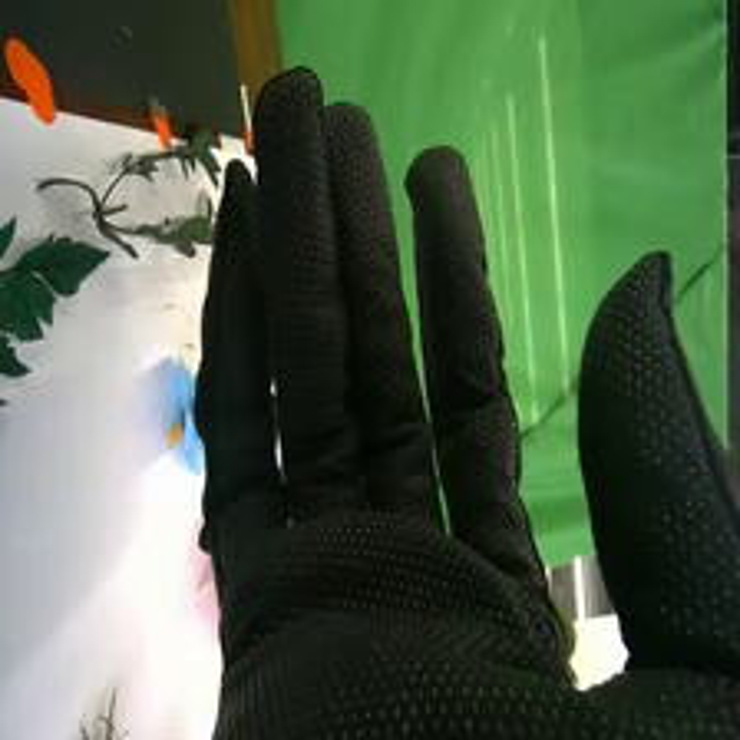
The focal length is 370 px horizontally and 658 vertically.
Estimate how far from the lens the point seen at 180,414 is. Give it in millimeters. No need to be exact. Don't use digits.
two hundred forty-seven millimetres

Straight-line distance, pixel 711,166 to the point seen at 180,414 in millimeters? No need to be exact. Don't use digits.
one thousand five hundred forty millimetres

Quick one: depth of pixel 44,454 in millimeters? No need to be exact. Don't use digits.
one hundred sixty-seven millimetres

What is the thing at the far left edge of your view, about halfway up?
It is a sprig of dark green leaves.

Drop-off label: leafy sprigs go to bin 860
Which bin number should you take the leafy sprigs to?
The leafy sprigs should go to bin 860.

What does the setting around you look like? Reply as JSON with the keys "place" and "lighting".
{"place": "indoors, beside a pale surface with decorations on it", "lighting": "bright glare on the lower left"}

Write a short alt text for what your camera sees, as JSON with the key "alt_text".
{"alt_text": "A black dotted glove with its fingers extended, in front of a green sheet and a white area with leafy sprigs."}

